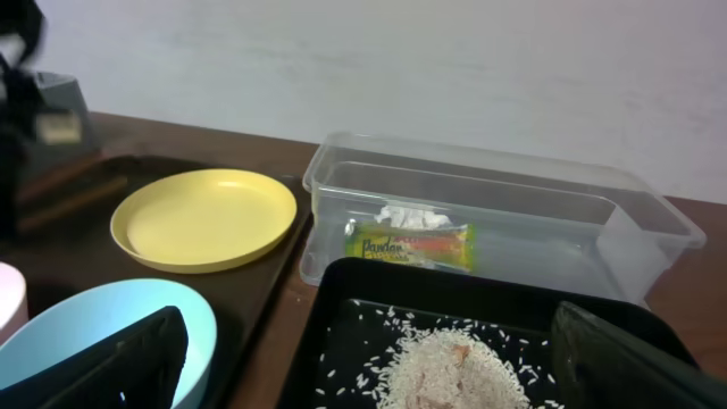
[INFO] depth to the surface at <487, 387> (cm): 25.5
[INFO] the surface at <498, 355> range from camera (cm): 28.0
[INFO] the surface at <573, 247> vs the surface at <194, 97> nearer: surface at <573, 247>
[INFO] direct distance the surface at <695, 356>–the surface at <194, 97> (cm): 71.4
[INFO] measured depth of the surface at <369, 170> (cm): 40.2
